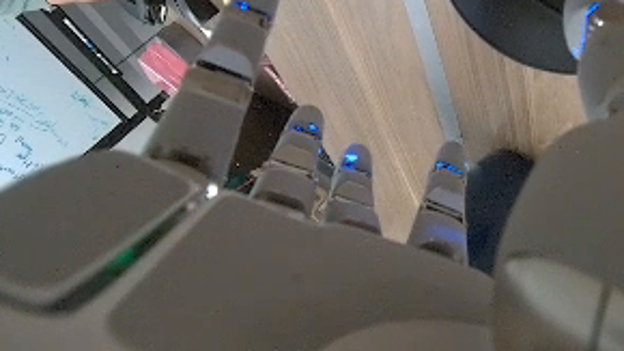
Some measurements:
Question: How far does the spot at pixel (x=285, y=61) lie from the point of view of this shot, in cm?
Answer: 53 cm

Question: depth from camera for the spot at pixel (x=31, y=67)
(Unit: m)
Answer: 1.87 m

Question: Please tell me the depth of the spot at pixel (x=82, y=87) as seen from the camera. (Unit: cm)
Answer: 196 cm

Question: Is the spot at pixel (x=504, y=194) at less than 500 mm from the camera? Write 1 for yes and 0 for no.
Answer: 1

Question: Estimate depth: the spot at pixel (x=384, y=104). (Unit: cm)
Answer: 43 cm

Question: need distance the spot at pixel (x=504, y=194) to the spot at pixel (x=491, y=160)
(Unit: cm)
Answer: 3 cm

